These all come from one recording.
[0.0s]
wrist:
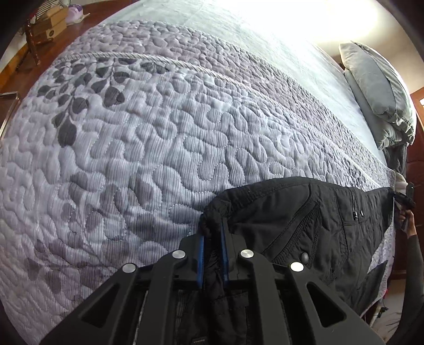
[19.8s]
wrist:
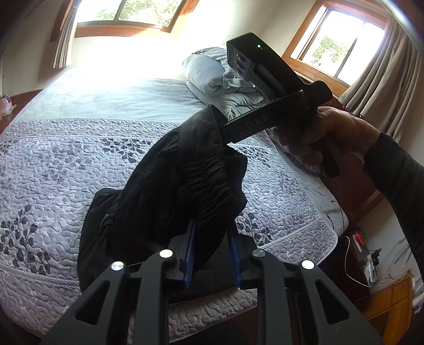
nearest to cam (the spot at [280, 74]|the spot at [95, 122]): the spot at [280, 74]
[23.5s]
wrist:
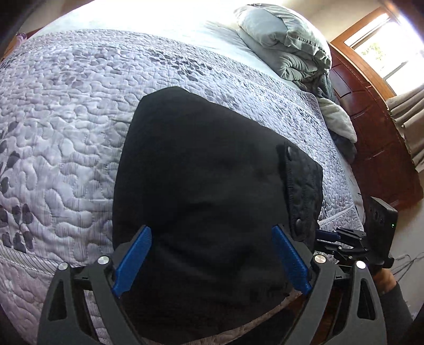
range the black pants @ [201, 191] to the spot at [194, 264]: 5.9 cm
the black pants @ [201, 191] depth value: 12.8 cm
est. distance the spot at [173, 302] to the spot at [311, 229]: 17.2 cm
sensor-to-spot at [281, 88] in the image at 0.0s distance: 26.0 cm
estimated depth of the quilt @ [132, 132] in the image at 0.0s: 13.0 cm
